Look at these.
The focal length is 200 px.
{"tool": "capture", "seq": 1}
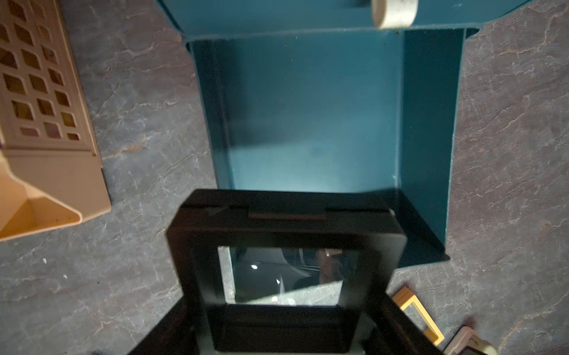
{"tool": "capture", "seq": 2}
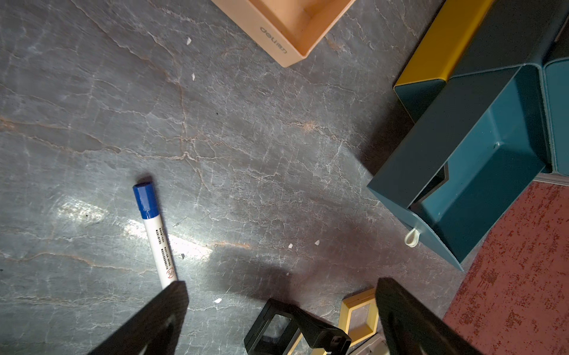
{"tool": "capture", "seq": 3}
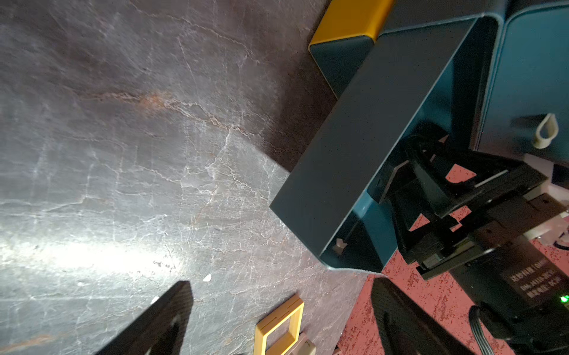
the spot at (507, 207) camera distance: 5.4 inches
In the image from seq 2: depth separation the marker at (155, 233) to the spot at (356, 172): 4.8 inches
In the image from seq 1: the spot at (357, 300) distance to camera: 2.6 inches
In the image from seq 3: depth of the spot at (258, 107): 7.8 inches
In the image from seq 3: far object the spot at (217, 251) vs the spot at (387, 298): The spot at (217, 251)
